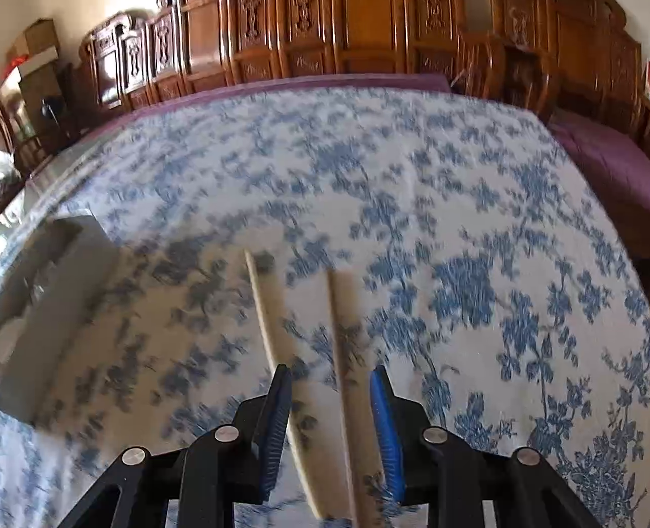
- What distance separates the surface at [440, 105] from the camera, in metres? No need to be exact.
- Around 0.45 m
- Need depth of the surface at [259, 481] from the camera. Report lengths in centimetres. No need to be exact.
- Around 6 cm
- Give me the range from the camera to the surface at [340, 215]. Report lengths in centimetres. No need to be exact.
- Around 27 cm
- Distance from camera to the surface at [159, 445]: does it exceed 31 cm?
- Nope
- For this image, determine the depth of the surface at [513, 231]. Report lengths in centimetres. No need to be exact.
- Around 24 cm
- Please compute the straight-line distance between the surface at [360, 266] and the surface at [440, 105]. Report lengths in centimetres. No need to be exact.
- Around 39 cm
